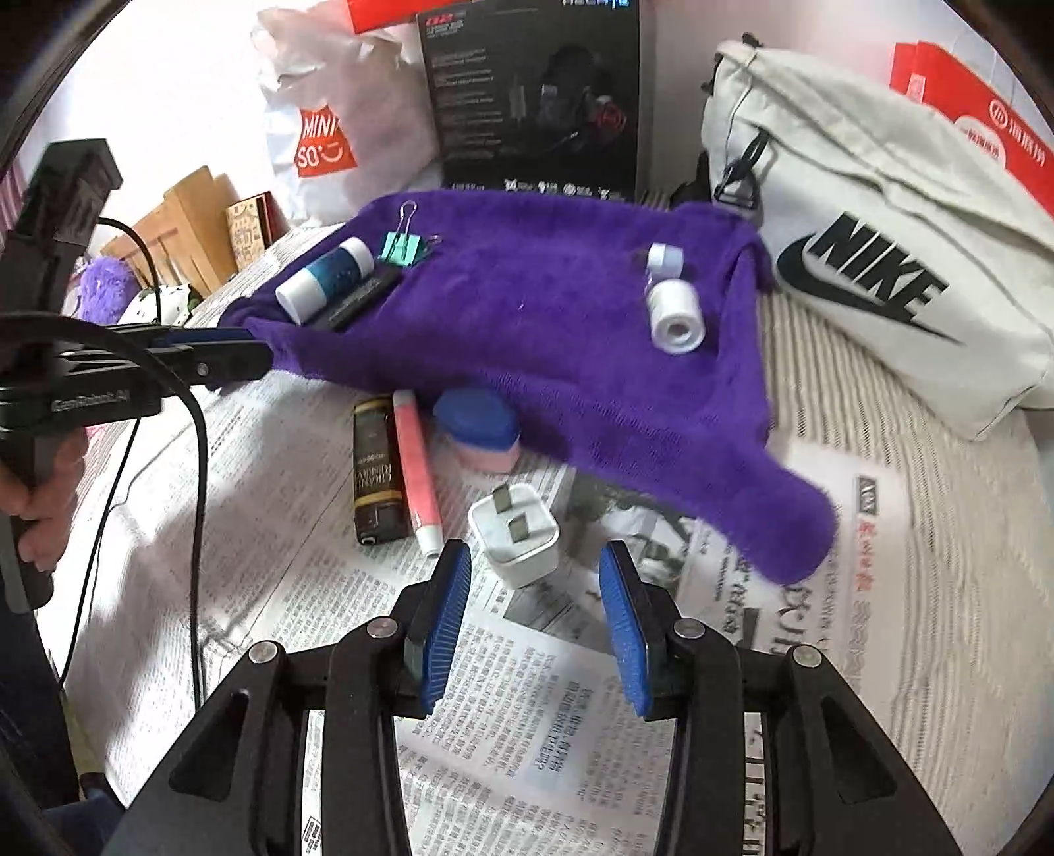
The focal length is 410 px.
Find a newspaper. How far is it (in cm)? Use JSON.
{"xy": [527, 711], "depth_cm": 12.0}
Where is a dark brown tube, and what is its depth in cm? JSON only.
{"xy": [377, 471], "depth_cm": 17.1}
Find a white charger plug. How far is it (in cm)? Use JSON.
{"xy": [517, 543], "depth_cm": 13.1}
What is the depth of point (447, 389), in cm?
17.4
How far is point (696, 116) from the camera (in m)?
0.285
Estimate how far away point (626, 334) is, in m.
0.220
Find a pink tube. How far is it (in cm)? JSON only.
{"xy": [416, 471], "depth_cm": 16.4}
